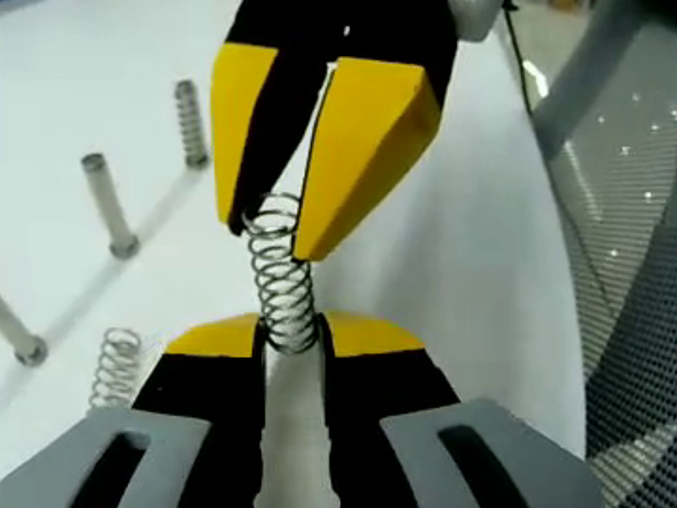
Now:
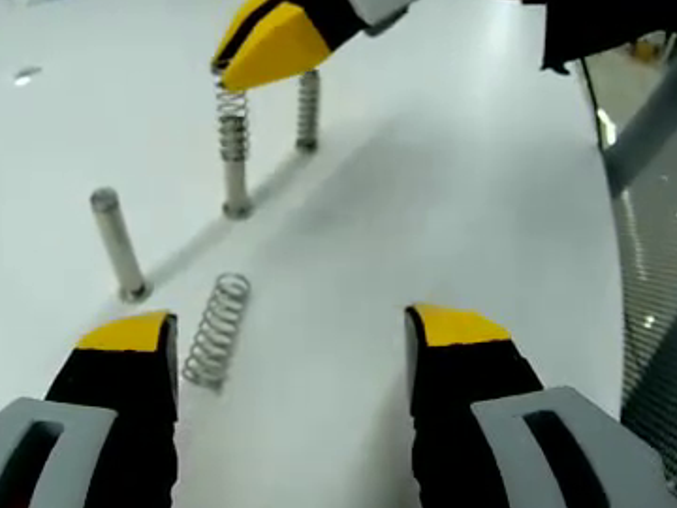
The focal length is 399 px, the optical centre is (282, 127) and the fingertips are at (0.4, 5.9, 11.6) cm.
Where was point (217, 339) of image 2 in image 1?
[112, 400]
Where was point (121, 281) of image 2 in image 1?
[14, 346]
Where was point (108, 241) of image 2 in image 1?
out of view
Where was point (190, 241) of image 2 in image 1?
[83, 290]
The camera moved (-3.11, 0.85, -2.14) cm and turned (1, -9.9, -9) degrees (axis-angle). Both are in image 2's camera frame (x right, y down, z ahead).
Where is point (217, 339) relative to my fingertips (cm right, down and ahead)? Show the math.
In image 1: (112, 400)
Lens distortion: too large to triangulate
Estimated depth ≈ 14.4 cm
Right of the camera ≈ -2.6 cm
Down from the camera ≈ 8.6 cm
Offset = (right, down, depth) - fingertips = (-2.6, 8.6, 14.4) - (0.4, 5.9, 11.6) = (-3.0, 2.7, 2.8) cm
Would the fingertips close on that exact spot? no
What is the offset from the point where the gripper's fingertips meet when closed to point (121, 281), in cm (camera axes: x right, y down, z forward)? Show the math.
In image 1: (14, 346)
Lens distortion: too large to triangulate
Estimated depth ≈ 16.0 cm
Right of the camera ≈ -7.3 cm
Down from the camera ≈ 6.9 cm
Offset = (right, down, depth) - fingertips = (-7.3, 6.9, 16.0) - (0.4, 5.9, 11.6) = (-7.7, 1.0, 4.4) cm
Would the fingertips close on that exact spot? no
